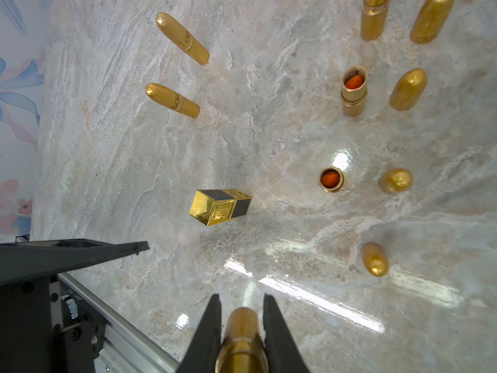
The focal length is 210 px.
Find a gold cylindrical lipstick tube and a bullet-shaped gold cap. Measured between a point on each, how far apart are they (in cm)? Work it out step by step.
Gold cylindrical lipstick tube: pixel (369, 26), depth ≈ 17.4 cm
Bullet-shaped gold cap: pixel (162, 95), depth ≈ 22.2 cm
Offset in the image plane ≈ 19.5 cm
Depth offset = 22.2 - 17.4 = 4.8 cm
Distance = sqrt(offset in the image plane^2 + depth offset^2) = sqrt(19.5^2 + 4.8^2) = 20.1 cm
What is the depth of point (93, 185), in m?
0.387
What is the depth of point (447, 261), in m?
0.165
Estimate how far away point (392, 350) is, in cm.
18.1
